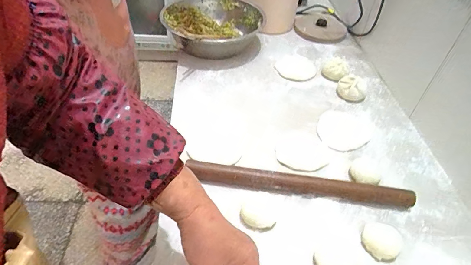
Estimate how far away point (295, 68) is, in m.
0.82
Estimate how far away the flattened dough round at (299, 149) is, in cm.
60.6
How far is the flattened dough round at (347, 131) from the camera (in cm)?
65.3
